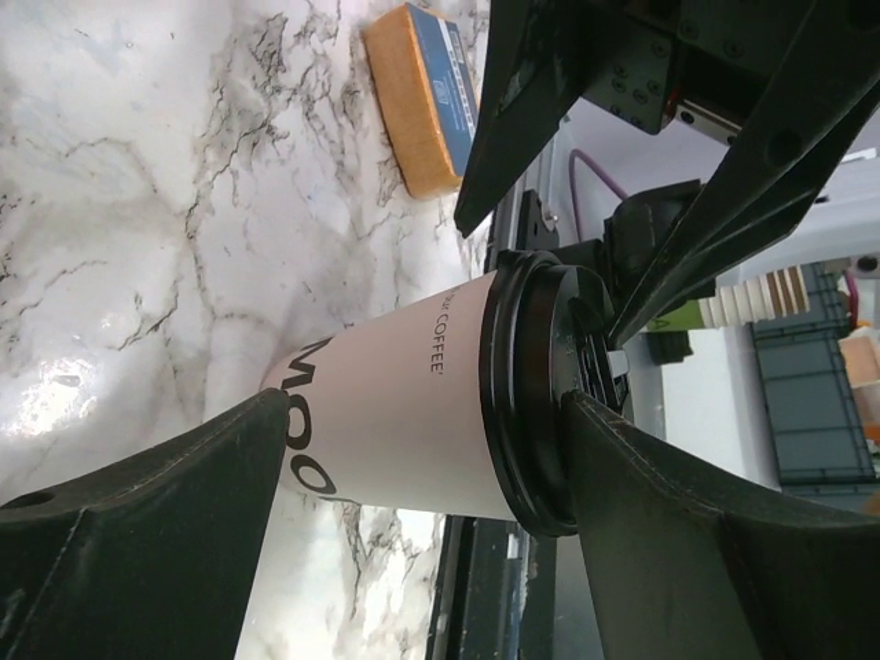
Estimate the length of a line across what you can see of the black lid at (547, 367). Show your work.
True span ≈ 8.3 cm
Edges: (547, 253), (547, 535)
Span in pixels = 535 − 253 = 282 px
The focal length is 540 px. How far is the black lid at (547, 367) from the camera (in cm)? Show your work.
Distance = focal length × true span / span in pixels = 540 × 8.3 / 282 = 15.9 cm
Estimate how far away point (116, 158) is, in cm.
17.5
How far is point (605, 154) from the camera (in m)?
0.690
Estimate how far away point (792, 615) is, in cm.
5.6
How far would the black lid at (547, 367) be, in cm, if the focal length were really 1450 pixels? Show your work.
Distance = focal length × true span / span in pixels = 1450 × 8.3 / 282 = 42.7 cm
